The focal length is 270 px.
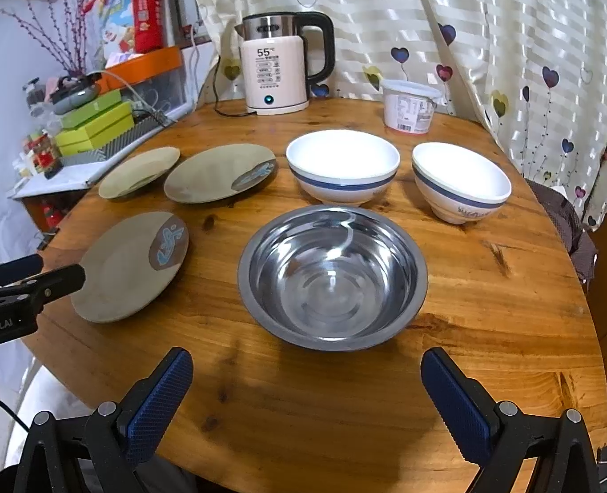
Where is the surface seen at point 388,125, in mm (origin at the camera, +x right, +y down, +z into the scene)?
(159, -231, 466)

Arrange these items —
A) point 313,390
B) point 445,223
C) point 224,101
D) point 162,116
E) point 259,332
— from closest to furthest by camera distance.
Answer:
point 313,390 → point 259,332 → point 445,223 → point 162,116 → point 224,101

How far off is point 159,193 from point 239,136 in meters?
0.19

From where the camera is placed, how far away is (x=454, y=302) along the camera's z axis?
19.9cm

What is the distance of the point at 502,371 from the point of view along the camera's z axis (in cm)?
15.0

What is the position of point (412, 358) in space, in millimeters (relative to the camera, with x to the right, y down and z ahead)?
(77, 77, 169)

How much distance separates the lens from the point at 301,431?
0.459ft

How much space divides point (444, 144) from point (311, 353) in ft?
0.89

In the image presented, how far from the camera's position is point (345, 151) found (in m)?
0.29

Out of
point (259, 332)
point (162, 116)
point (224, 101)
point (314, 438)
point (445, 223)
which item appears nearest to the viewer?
point (314, 438)

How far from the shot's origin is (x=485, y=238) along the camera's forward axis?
0.25m

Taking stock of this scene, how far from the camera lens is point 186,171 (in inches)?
13.83

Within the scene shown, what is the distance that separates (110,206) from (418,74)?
750 mm

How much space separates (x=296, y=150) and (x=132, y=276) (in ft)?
0.69

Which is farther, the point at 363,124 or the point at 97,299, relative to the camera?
the point at 363,124

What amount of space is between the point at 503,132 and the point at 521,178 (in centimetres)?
34.3

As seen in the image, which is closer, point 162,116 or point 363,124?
point 363,124

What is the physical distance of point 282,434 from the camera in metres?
0.14

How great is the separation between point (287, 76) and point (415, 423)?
60.0 centimetres

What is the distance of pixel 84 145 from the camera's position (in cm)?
48.4

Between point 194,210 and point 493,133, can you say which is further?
point 493,133

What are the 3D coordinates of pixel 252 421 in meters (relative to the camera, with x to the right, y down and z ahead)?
(-0.033, 0.109, 0.145)

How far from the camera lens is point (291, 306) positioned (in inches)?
7.83
